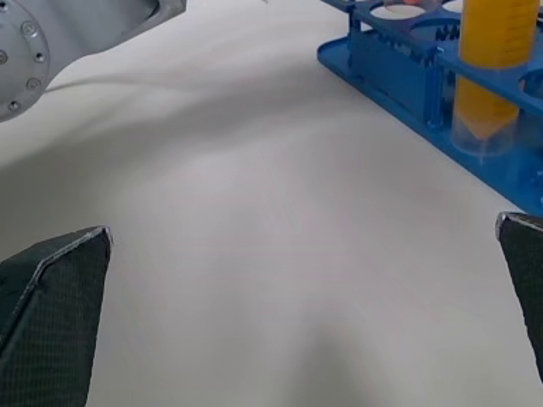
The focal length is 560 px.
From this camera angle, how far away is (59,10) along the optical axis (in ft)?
0.713

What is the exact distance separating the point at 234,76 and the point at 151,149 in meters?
0.088

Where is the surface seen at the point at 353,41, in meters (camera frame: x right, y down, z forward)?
(0.044, -0.088, 0.304)

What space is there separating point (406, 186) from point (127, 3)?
0.140m

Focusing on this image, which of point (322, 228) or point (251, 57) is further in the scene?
point (251, 57)

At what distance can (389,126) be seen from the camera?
0.278 m

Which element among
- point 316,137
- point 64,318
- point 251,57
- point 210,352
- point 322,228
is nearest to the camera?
point 64,318

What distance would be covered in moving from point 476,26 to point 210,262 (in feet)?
0.468

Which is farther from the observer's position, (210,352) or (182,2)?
(182,2)

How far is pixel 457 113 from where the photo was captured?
248 mm

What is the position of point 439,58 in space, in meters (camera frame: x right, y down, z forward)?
(0.071, -0.062, 0.239)

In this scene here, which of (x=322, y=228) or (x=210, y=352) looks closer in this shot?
(x=210, y=352)

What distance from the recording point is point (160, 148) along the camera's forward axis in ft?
0.934

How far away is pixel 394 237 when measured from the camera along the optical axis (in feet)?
0.696

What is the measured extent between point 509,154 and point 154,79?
0.218 metres

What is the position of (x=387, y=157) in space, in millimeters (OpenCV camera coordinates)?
(53, -21, 258)

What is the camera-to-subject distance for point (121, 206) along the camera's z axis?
0.244 metres

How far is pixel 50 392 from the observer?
0.231ft

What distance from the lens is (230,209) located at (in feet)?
0.774

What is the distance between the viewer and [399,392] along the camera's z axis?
0.517 ft

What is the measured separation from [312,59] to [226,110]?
7.4 centimetres

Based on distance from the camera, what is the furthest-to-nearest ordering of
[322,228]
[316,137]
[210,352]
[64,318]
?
[316,137] > [322,228] > [210,352] > [64,318]

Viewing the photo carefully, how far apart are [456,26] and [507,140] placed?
66 millimetres
